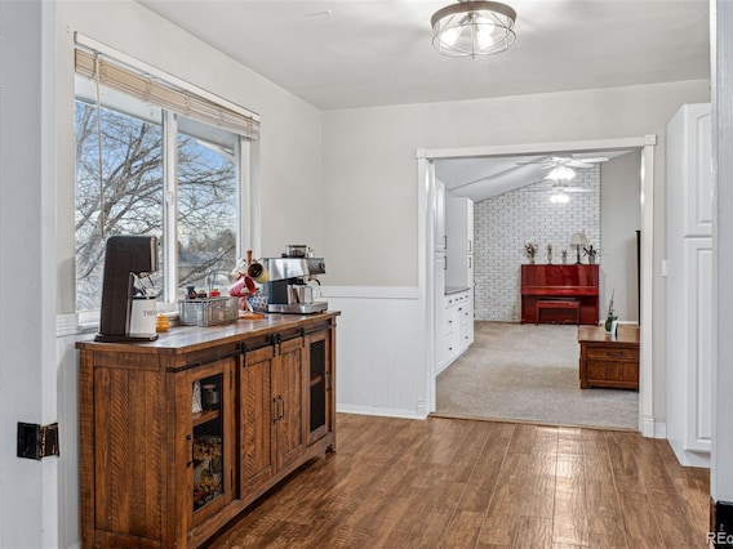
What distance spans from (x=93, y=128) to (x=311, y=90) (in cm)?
197

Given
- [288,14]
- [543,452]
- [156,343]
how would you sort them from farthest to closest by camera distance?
[543,452], [288,14], [156,343]

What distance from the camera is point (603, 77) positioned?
4072 mm

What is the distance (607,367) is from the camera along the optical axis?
559cm

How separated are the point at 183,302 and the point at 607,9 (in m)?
2.49

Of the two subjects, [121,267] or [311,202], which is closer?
[121,267]

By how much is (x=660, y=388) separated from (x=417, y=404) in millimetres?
1710

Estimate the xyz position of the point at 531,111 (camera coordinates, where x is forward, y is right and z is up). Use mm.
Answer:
(4481, 1190, 1180)

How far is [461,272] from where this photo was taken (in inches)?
350

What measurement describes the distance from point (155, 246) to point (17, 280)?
1.38 metres

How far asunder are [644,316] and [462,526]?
2.20 meters

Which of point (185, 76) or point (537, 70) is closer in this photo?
point (185, 76)

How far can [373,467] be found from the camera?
11.8 ft

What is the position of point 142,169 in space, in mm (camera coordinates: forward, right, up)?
(3115, -1113, 523)

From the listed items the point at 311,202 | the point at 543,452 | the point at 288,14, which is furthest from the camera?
the point at 311,202

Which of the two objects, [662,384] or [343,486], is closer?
[343,486]

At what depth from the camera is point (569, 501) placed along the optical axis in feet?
10.0

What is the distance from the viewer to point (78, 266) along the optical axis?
108 inches

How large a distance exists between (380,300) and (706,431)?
237cm

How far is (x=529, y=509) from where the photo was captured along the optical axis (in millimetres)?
2970

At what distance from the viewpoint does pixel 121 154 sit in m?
2.98

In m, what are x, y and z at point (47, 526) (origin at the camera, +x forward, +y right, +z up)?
(1.19, -0.61, -0.48)

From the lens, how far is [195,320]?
3.05 meters
